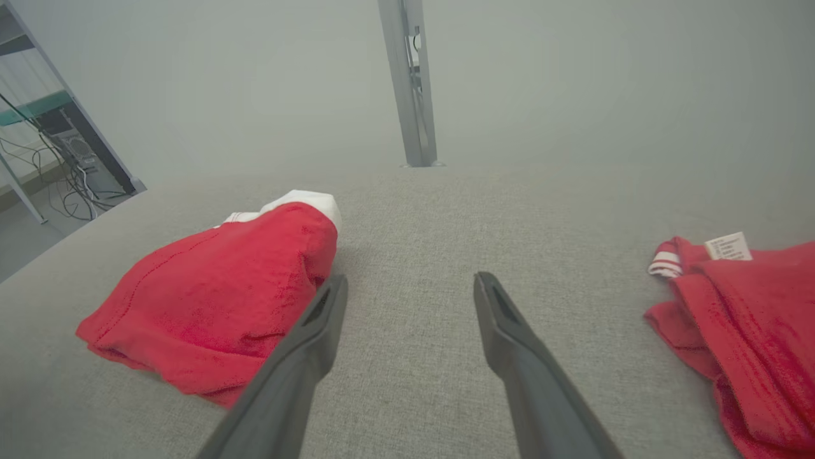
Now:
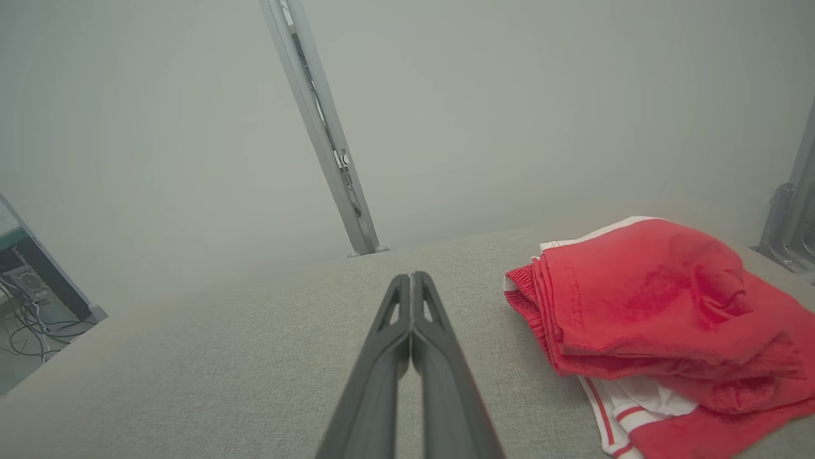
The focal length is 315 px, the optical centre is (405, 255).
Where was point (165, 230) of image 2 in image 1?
[205, 107]
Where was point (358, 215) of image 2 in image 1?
[419, 124]
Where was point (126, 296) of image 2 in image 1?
[166, 174]
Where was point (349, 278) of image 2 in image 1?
[410, 191]
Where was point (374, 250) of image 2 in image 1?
[430, 164]
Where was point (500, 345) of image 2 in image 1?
[624, 320]
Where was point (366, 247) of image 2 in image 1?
[421, 160]
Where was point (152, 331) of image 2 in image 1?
[182, 215]
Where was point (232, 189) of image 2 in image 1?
[278, 66]
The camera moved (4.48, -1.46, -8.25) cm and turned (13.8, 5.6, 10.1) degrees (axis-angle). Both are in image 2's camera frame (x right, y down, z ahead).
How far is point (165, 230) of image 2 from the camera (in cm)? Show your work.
Same point in image 1: (205, 107)
Lens distortion: small
Without the rotation = (205, 107) rotated by (-13.8, -5.6, -10.1) degrees = (158, 223)
Shift in x = 158 − 165 = -7 px, too small to triangulate
Estimated depth ≈ 87.3 cm
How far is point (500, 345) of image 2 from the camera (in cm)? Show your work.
Same point in image 1: (624, 320)
Lens distortion: small
Without the rotation = (624, 320) rotated by (-13.8, -5.6, -10.1) degrees = (608, 359)
Shift in x = 608 − 500 = 108 px
Pixels from centre = 608 − 405 = 203 px
Depth = (focal length × move right − pixels from centre × move ahead) ÷ shift = (315 × 4.48 − 203 × (-8.25)) ÷ 108 = (1411.2 − (-1674.75)) ÷ 108 = 3085.95 ÷ 108 = 28.6 cm
